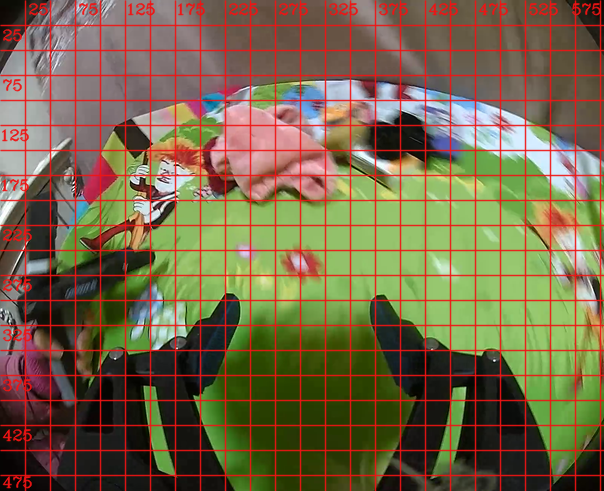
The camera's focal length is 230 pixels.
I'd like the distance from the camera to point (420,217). 8.5 inches
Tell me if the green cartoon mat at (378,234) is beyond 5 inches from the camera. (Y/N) Y
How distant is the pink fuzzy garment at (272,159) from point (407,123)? 6.4 inches
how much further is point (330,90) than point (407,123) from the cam 6.3 inches
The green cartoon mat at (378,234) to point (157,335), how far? 9.1 inches
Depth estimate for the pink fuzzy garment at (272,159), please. 9.5 inches
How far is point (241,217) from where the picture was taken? 10.2 inches
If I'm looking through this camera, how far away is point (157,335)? 6.7 inches
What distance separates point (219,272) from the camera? 8.3 inches
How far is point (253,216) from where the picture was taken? 10.1 inches
